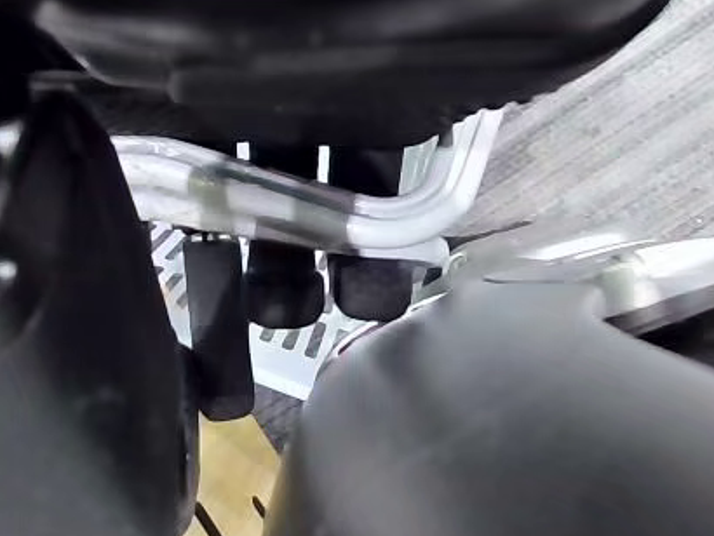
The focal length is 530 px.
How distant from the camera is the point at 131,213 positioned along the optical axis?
0.064 meters

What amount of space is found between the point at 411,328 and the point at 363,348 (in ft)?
0.037

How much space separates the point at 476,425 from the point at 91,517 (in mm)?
57

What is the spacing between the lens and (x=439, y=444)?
83 millimetres

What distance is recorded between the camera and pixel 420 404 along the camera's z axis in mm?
93

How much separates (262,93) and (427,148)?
4.2 centimetres

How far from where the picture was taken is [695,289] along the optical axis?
0.137m

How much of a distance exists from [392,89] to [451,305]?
70 mm

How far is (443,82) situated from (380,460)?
5.7cm

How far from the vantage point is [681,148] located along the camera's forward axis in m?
0.674

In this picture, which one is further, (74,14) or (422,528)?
(422,528)

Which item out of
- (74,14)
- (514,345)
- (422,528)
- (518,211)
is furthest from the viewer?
(518,211)

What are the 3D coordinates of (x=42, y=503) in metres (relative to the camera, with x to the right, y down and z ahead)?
(-0.041, 0.031, 0.068)

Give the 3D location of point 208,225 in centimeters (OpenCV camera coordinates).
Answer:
(-2.7, -0.8, 9.3)

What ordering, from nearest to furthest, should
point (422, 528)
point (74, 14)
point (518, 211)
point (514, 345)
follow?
point (74, 14) < point (422, 528) < point (514, 345) < point (518, 211)

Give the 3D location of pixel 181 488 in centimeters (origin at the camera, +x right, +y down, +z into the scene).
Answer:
(-2.9, 3.6, 8.8)

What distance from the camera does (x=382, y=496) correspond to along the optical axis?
0.261 feet

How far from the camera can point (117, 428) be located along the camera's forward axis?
67 millimetres

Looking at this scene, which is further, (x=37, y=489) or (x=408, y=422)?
(x=408, y=422)

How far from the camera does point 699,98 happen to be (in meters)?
0.663

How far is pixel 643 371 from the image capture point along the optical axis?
9.2 centimetres

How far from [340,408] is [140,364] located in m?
0.043

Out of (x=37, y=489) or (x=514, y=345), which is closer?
(x=37, y=489)
